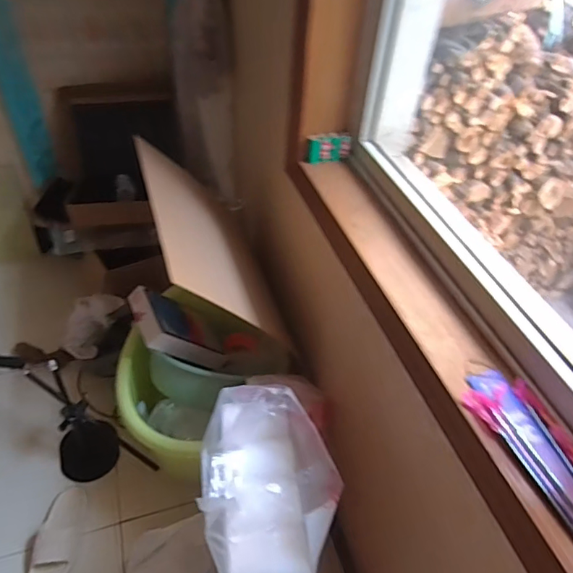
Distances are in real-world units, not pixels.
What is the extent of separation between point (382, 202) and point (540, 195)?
60.73 inches

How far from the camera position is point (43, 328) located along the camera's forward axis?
202.3 centimetres

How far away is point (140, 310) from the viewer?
1.314m

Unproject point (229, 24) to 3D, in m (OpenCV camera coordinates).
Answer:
(-0.177, -0.822, 1.525)

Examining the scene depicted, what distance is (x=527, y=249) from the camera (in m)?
2.356

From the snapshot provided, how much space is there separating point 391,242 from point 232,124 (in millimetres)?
983

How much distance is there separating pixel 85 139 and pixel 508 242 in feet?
6.124

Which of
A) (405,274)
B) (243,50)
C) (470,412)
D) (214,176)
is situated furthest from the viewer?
(214,176)

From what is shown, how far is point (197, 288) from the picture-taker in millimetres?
952

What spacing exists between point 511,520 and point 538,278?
2.248 m

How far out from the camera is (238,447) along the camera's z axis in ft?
2.963

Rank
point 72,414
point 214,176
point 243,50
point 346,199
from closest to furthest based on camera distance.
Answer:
point 346,199 < point 72,414 < point 243,50 < point 214,176

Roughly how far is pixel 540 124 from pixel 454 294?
150.6cm

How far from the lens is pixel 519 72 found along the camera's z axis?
65.58 inches

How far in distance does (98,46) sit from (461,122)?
4.251 ft

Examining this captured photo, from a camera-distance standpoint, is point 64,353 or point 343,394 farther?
point 64,353

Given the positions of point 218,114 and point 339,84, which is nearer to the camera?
point 339,84

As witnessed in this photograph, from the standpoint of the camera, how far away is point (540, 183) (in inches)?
80.96

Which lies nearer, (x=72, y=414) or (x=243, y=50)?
(x=72, y=414)

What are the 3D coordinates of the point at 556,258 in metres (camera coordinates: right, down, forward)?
(1.443, -0.148, 2.522)

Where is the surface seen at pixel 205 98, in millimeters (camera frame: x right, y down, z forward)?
(-274, -642, 1656)

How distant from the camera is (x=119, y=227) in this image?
1717 millimetres

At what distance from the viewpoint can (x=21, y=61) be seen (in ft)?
5.499
